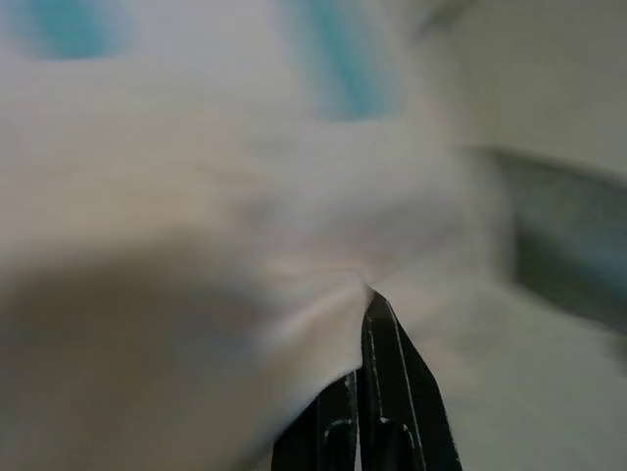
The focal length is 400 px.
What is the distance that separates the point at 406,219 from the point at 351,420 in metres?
0.060

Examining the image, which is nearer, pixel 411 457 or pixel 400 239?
pixel 411 457

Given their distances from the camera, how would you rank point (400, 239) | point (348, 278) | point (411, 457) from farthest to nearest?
point (400, 239) > point (348, 278) > point (411, 457)

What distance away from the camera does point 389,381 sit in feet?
0.238

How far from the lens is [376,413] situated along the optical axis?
0.071m

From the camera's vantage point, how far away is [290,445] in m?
0.068

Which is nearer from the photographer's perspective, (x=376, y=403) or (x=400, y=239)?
(x=376, y=403)

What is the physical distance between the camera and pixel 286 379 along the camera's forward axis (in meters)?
0.064

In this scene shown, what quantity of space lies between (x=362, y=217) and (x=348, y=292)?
30 mm

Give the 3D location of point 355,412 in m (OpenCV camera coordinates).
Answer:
(0.007, 0.034, 0.077)

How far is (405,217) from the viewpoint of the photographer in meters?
0.115

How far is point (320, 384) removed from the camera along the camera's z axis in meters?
0.068

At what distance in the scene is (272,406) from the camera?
0.202ft

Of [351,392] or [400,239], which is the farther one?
[400,239]

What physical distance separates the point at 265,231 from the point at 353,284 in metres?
0.022

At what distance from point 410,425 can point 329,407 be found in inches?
0.56

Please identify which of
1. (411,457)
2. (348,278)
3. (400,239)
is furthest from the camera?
(400,239)

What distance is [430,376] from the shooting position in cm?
6.5

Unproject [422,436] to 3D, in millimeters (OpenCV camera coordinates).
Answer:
(18, 34, 67)

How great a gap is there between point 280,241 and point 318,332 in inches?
0.97

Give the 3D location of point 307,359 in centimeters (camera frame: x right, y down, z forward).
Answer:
(-0.2, 2.1, 6.8)

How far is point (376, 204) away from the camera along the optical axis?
10.9 cm
